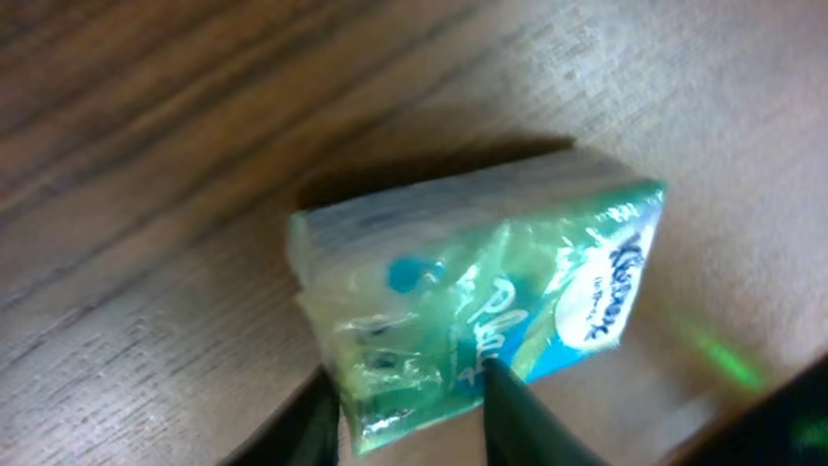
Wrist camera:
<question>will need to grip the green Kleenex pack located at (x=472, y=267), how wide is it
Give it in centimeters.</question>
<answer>4.9 centimeters</answer>
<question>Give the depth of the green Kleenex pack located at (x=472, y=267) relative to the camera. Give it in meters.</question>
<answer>0.074 meters</answer>
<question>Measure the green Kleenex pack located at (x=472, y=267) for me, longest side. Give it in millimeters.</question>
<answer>73 millimeters</answer>
